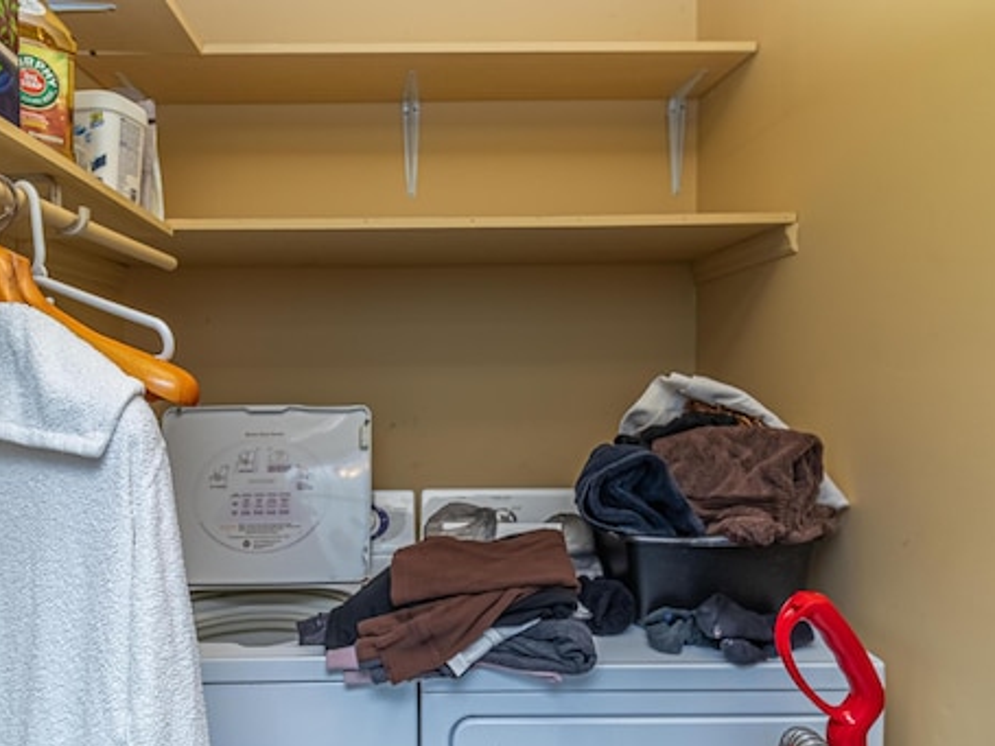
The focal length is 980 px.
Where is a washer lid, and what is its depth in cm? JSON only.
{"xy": [272, 493], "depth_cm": 199.7}
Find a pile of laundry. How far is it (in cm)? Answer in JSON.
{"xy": [471, 611], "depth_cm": 138.9}
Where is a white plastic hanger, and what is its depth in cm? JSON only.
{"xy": [79, 292], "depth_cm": 120.3}
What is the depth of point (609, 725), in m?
1.43
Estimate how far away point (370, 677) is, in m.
1.39
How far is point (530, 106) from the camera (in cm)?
219.1
